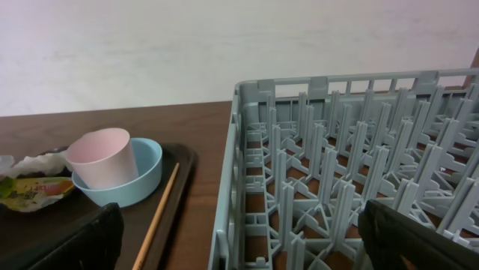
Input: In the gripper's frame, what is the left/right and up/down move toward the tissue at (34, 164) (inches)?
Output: Left by 12.7 in / down by 5.1 in
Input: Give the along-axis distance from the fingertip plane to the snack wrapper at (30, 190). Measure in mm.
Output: Approximately 205 mm
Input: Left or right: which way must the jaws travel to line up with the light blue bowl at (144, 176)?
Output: Left
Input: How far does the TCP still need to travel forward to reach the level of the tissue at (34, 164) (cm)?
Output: Approximately 25.1 cm
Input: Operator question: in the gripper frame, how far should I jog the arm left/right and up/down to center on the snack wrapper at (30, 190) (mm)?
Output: Left by 297 mm / down by 145 mm
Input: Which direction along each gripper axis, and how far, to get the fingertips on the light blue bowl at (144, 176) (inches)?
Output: Left by 4.8 in / down by 4.3 in / forward by 7.4 in
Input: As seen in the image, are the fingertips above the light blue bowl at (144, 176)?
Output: No
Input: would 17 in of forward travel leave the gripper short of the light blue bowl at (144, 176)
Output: No
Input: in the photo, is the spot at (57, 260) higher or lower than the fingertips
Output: Lower
